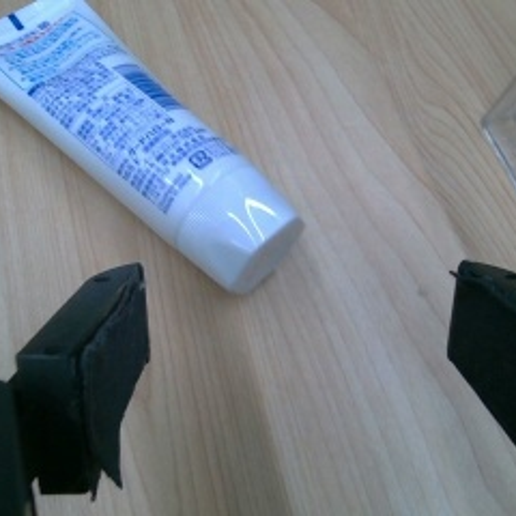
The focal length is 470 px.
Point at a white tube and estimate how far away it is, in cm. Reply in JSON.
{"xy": [50, 59], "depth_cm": 18.4}
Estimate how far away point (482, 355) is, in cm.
8.8
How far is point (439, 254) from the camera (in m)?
0.193
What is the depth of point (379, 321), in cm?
17.9
